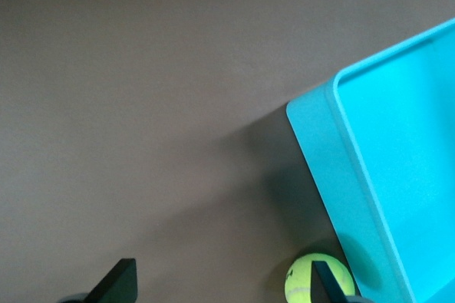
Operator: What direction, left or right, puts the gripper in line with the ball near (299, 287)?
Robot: I'm going with right.
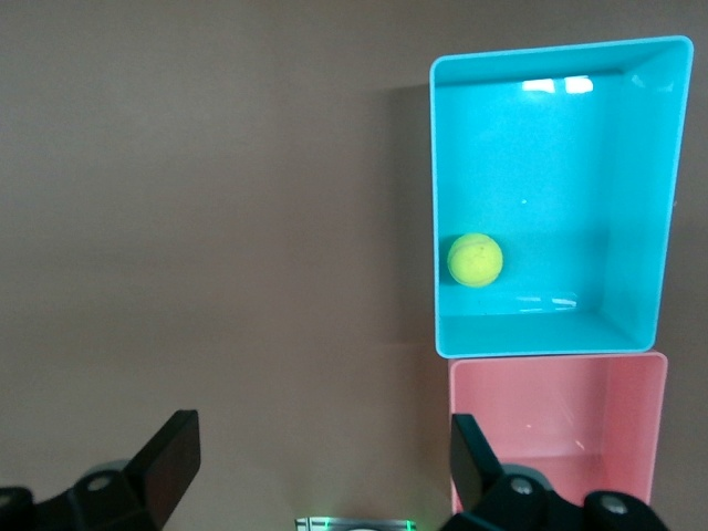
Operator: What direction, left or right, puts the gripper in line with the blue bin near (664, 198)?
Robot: I'm going with right.
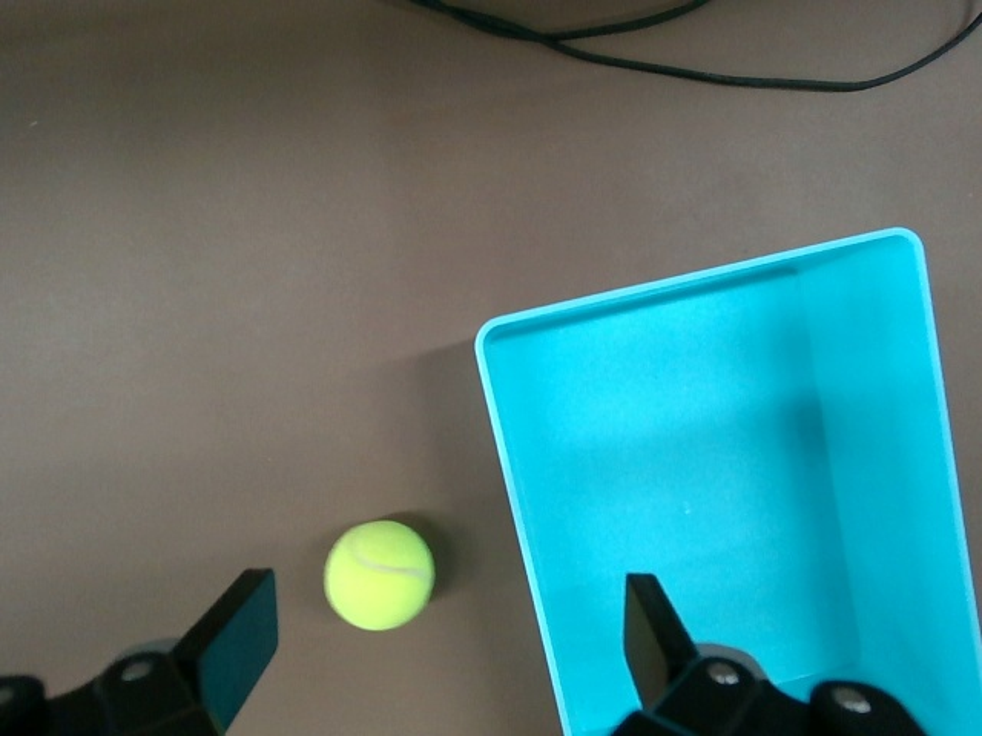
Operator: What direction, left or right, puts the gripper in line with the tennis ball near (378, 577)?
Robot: I'm going with left.
